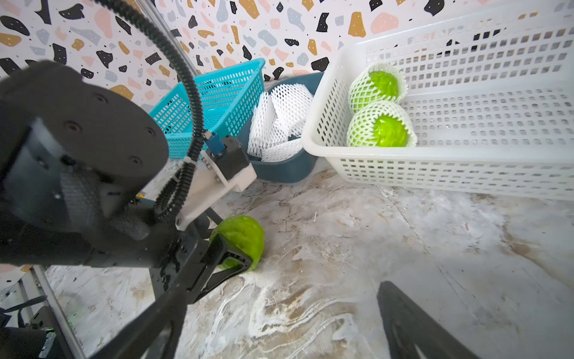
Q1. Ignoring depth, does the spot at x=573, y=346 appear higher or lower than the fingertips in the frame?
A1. lower

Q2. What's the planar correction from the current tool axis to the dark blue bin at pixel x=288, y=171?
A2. right by 6 millimeters and down by 47 millimeters

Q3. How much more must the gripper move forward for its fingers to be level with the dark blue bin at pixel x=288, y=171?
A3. 232 millimeters

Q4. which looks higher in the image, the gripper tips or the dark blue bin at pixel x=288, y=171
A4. the dark blue bin at pixel x=288, y=171

